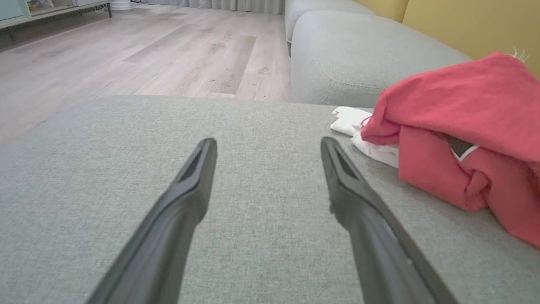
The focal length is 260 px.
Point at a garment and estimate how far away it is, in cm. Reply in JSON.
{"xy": [486, 145], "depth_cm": 18.1}
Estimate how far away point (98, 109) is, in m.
0.360
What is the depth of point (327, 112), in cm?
37.2
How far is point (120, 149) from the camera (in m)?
0.273
